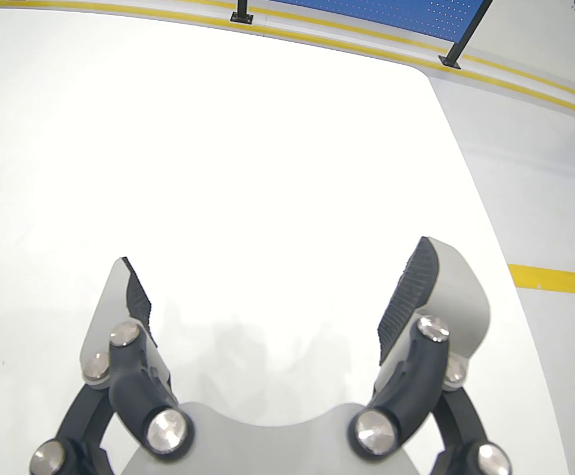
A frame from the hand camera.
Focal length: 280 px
how far behind the spot at (170, 363), depth-wise, is the spot at (37, 129) in centimetres? Return JSON.
Answer: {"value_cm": 8.3}
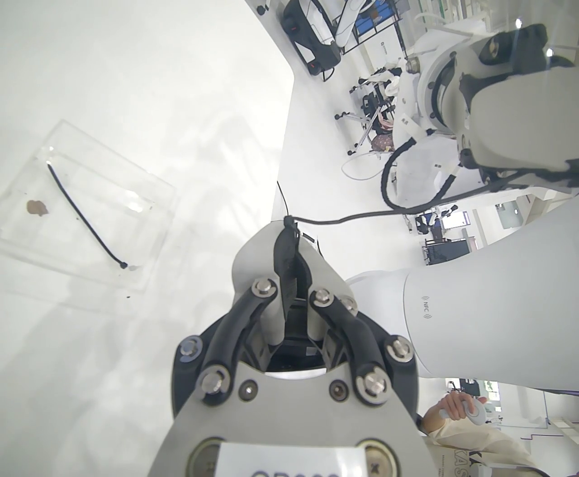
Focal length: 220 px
how far behind the spot at (449, 109), depth-wise, is the spot at (257, 102) in centimetres? Return JSON.
Answer: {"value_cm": 23.8}
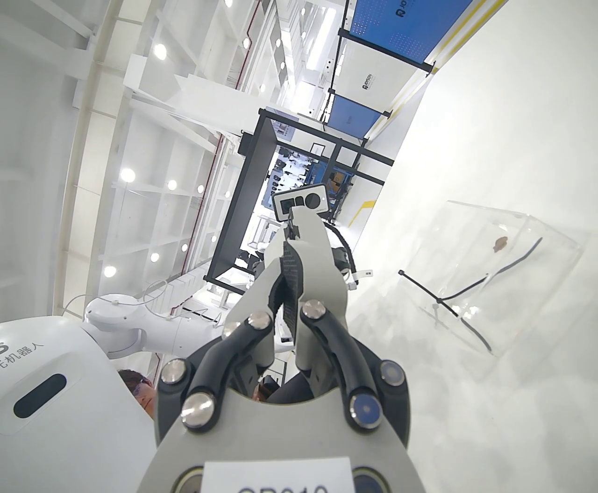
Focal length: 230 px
how far behind the spot at (321, 366), depth-wise, is the spot at (85, 326) in centimetres? Return JSON.
Answer: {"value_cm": 35.6}
